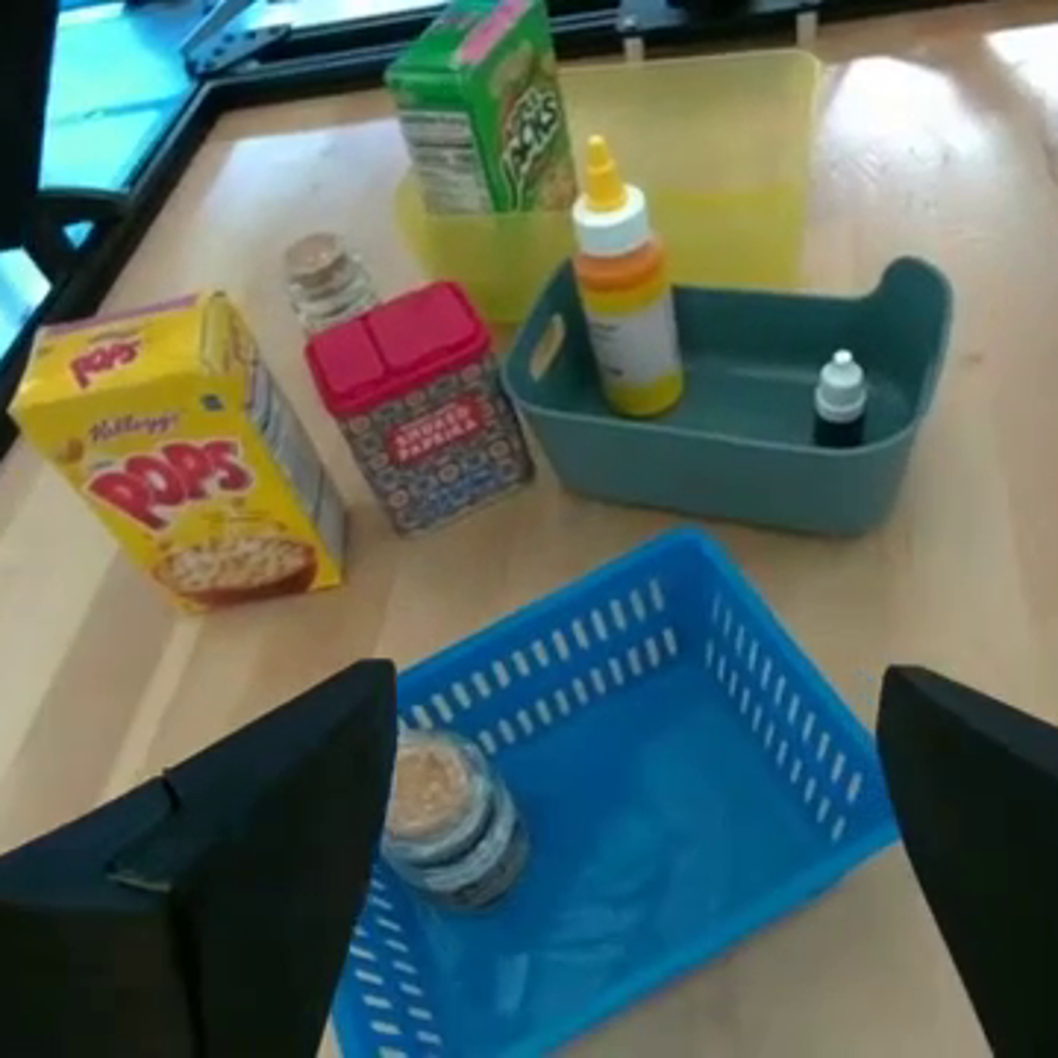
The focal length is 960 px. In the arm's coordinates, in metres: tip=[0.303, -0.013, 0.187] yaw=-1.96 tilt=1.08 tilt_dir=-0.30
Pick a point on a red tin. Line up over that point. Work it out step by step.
Red tin: at (415, 407)
Going straight down, the gripper lands: below the picture
Offset right in the picture ≈ -0.082 m
Offset up in the picture ≈ 0.212 m
Picture right, in the arm's axes = (cos(yaw), sin(yaw)) = (cos(-1.96), sin(-1.96)) = (-0.379, -0.925)
Picture up, in the arm's axes = (-sin(yaw), cos(yaw)) = (0.925, -0.379)
Move = offset right · picture right + offset up · picture up = -0.082 · (-0.379, -0.925) + 0.212 · (0.925, -0.379) = (0.227, -0.004) m
Goal = tip + move = (0.303, -0.013) + (0.227, -0.004) = (0.530, -0.017) m
Length of the move = √(0.227² + (-0.004)²) = 0.227 m
Lined up already (within 0.02 m)? 0.227 ≥ 0.02, so no
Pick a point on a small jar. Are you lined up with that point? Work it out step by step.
Small jar: at (436, 815)
Going straight down, the gripper lands: below the picture
Offset right in the picture ≈ -0.067 m
Offset up in the picture ≈ 0.057 m
Picture right, in the arm's axes = (cos(yaw), sin(yaw)) = (cos(-1.96), sin(-1.96)) = (-0.379, -0.925)
Picture up, in the arm's axes = (-sin(yaw), cos(yaw)) = (0.925, -0.379)
Move = offset right · picture right + offset up · picture up = -0.067 · (-0.379, -0.925) + 0.057 · (0.925, -0.379) = (0.078, 0.040) m
Goal = tip + move = (0.303, -0.013) + (0.078, 0.040) = (0.381, 0.027) m
Length of the move = √(0.078² + 0.040²) = 0.088 m
Lined up (within 0.02 m)? 0.088 ≥ 0.02, so no
